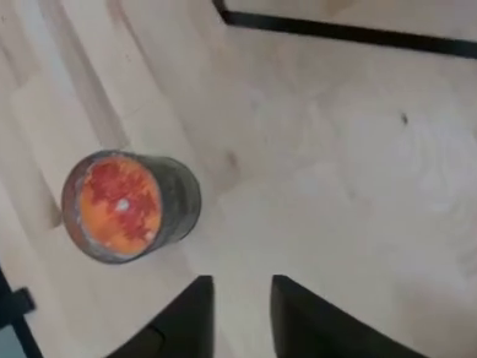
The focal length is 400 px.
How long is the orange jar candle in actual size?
10.4 cm

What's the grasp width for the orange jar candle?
7.0 cm

